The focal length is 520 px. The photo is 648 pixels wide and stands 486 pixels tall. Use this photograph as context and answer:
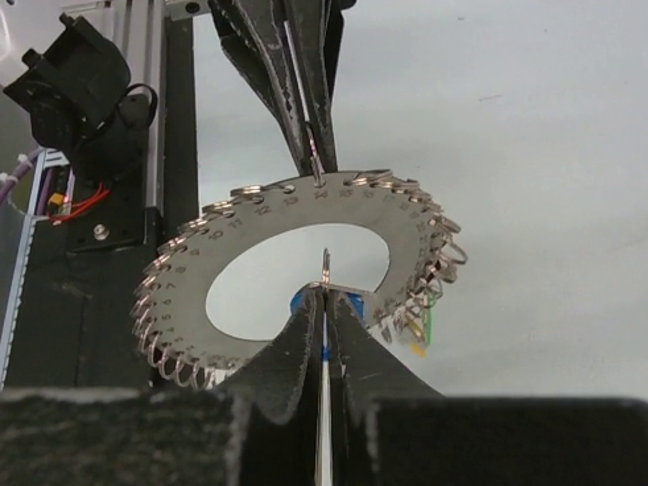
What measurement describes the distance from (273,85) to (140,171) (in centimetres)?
37.5

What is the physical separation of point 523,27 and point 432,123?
0.20 meters

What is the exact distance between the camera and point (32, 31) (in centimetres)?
38.4

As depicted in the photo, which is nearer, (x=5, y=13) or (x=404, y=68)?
(x=5, y=13)

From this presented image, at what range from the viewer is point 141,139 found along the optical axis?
52.4 cm

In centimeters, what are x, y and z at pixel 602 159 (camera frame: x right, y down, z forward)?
(26.7, -8.0, 48.9)

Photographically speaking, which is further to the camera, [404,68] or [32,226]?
[404,68]

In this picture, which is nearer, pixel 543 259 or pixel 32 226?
pixel 543 259

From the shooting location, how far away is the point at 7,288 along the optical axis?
1.501ft

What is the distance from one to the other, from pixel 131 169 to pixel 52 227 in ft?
0.30

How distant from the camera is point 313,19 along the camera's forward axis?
0.547 feet

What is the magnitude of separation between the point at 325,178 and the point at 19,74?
32.5cm

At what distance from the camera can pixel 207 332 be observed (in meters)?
0.23

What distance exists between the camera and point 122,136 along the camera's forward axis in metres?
0.48

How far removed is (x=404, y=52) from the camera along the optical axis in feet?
1.95

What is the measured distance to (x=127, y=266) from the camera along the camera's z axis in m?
0.46

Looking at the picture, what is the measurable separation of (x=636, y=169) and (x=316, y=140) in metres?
0.42

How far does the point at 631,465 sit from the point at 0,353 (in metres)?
0.49

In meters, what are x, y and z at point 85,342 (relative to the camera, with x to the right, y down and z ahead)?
(-0.194, 0.081, 0.420)

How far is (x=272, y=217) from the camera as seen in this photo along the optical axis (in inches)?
7.61

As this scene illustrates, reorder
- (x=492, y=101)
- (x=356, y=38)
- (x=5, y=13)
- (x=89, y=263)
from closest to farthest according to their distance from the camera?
(x=5, y=13) < (x=89, y=263) < (x=492, y=101) < (x=356, y=38)

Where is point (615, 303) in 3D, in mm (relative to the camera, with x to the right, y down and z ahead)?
(234, 48, 408)

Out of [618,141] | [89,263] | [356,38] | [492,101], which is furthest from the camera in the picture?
[356,38]
